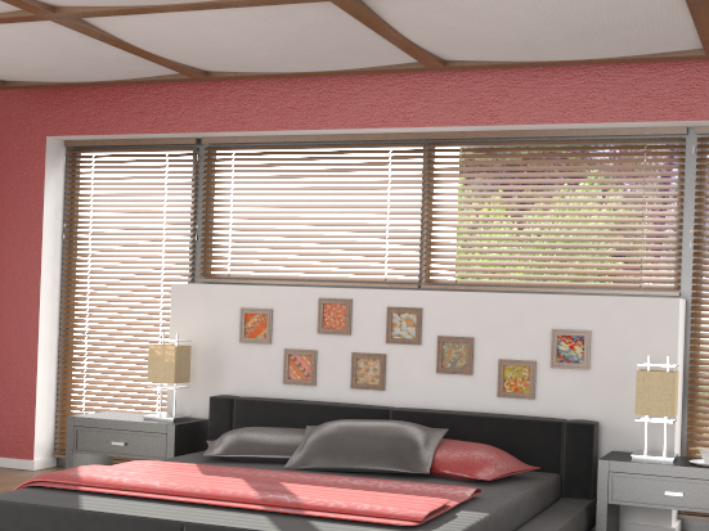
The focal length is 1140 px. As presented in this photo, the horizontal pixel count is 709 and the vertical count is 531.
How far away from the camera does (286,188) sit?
6.79m

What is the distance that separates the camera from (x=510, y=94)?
20.1ft

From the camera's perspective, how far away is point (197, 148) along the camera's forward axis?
7054 millimetres

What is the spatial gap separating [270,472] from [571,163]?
2.45m

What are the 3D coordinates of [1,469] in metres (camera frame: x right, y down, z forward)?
(-2.20, 1.28, 7.11)

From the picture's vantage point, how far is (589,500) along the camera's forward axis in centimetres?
556

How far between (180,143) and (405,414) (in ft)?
7.56

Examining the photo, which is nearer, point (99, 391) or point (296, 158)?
point (296, 158)

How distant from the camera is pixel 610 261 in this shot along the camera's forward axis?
238 inches

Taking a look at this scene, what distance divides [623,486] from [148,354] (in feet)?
8.91

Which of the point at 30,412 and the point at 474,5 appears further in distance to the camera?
the point at 30,412

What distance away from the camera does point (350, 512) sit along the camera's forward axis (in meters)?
4.16

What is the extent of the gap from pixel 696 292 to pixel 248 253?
2.59m

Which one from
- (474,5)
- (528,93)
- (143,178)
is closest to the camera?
(474,5)

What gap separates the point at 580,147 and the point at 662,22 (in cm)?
135

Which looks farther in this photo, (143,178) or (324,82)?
(143,178)

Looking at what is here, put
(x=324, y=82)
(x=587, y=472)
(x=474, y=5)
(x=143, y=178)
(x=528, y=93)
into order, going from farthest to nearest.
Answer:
(x=143, y=178) → (x=324, y=82) → (x=528, y=93) → (x=587, y=472) → (x=474, y=5)

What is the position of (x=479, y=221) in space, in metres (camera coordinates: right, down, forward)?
(0.70, -0.24, 6.40)

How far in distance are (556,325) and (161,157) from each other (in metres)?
2.78

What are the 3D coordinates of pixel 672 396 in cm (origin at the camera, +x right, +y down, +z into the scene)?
(150, 62, 535)

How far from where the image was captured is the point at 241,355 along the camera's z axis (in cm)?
653

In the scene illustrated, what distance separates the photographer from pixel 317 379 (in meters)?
6.35

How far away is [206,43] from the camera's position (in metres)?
5.48
